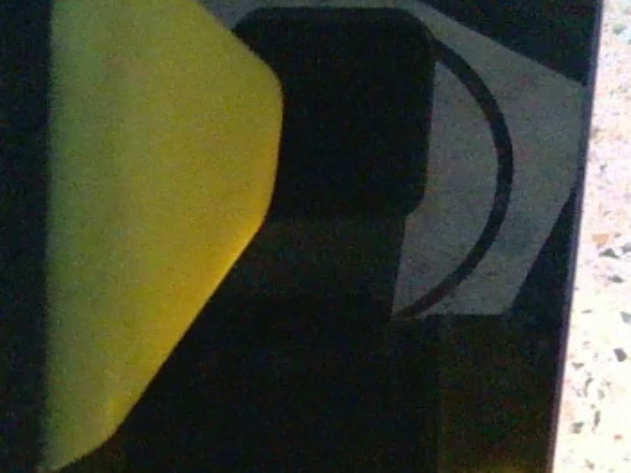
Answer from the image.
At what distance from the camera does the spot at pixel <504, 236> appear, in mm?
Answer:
Its depth is about 81 mm.
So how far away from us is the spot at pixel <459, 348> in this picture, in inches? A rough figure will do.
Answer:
Roughly 3 in.
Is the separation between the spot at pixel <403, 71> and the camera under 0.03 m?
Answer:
no
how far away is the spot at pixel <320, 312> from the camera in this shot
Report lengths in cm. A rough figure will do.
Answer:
8 cm, roughly.
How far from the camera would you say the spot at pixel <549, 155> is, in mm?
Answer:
79 mm from the camera.
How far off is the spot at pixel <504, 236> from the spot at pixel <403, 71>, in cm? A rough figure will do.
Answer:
I get 2 cm.
